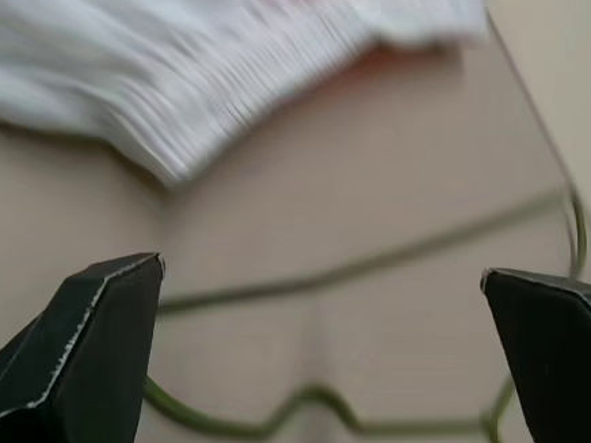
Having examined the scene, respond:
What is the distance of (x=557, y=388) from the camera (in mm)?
77

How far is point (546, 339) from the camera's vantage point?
0.080 meters

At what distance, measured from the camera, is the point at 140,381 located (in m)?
0.085

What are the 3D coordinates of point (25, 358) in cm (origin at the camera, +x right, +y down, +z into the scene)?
(-3.1, 1.6, 6.0)

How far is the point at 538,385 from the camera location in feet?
0.271

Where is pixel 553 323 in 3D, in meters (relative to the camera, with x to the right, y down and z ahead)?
(0.038, 0.015, 0.078)

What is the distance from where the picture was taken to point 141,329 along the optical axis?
8.8 centimetres

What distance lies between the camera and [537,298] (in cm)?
8.3

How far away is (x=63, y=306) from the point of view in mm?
68

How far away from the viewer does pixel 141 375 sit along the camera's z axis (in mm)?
86

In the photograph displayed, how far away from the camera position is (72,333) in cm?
6.3

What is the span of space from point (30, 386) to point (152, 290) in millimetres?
40

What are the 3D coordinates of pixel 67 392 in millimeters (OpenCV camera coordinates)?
(-25, 19, 58)
